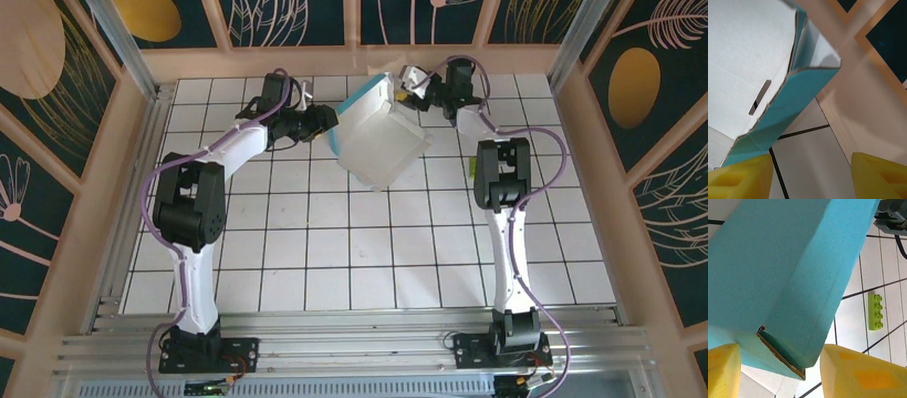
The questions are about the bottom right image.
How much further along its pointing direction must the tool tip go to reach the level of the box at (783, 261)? 2.5 centimeters
